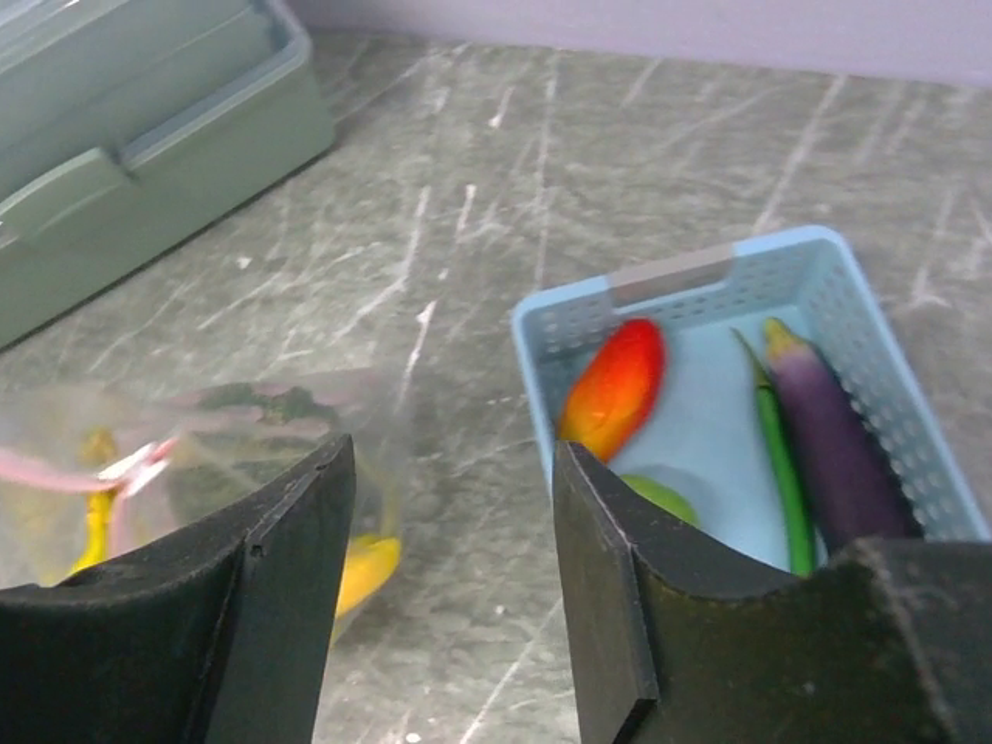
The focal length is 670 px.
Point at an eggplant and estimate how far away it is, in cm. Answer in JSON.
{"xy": [848, 479], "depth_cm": 39.4}
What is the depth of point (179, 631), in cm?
6.3
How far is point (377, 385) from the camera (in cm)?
51.9
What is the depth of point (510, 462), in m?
0.478
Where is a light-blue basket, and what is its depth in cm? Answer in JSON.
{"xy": [785, 275], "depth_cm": 44.2}
